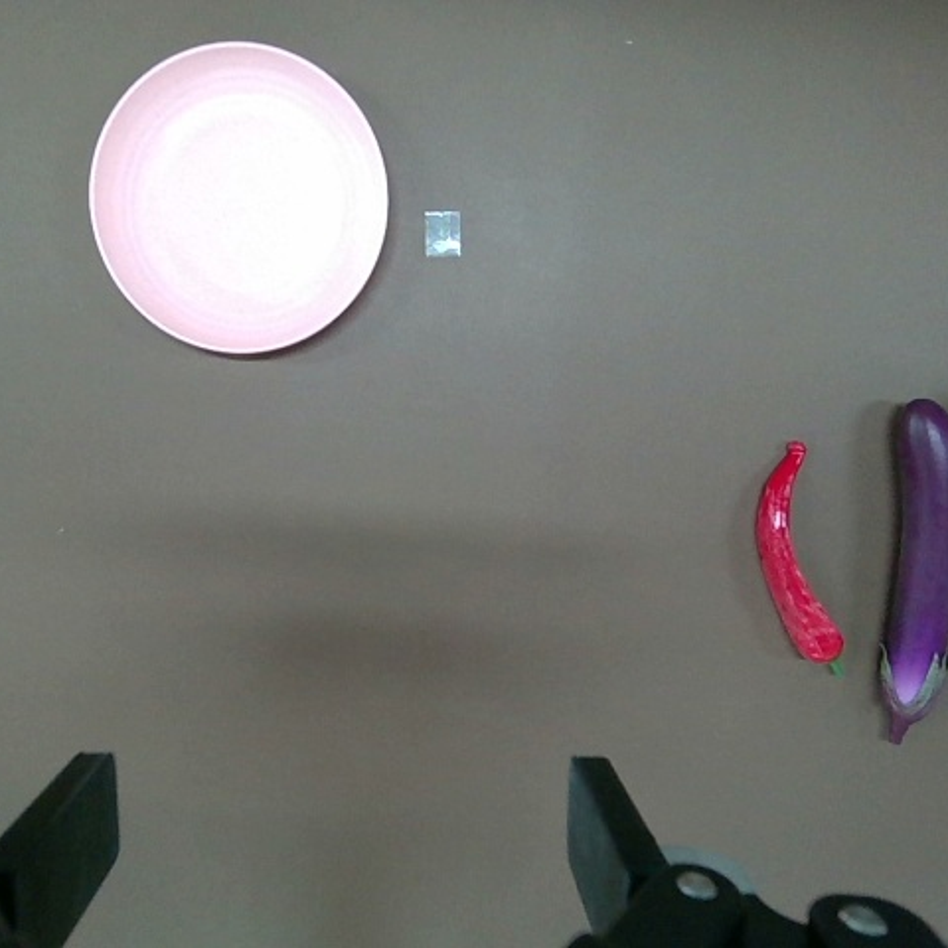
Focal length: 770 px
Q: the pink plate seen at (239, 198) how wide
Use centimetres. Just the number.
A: 20
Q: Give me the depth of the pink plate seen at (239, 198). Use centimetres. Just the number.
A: 52
